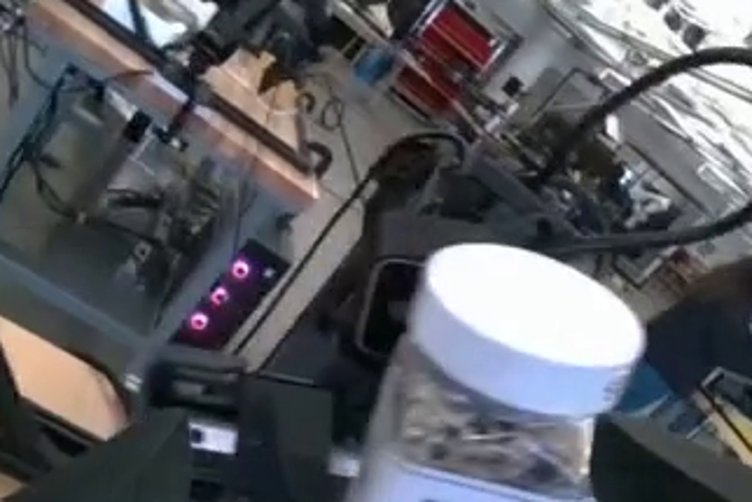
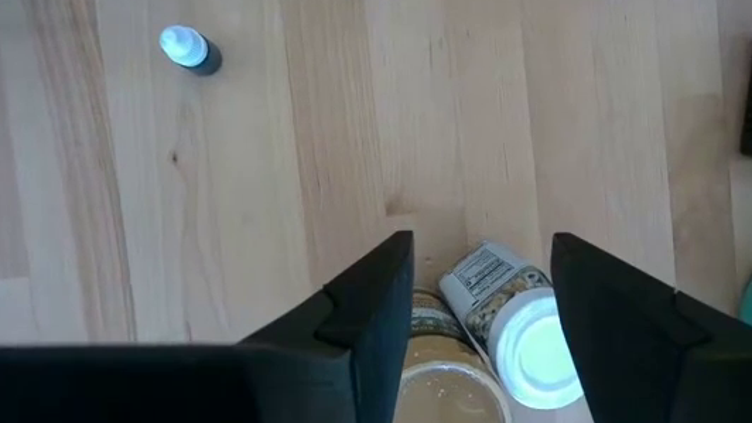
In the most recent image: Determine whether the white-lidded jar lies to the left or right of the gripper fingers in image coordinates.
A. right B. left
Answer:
A. right
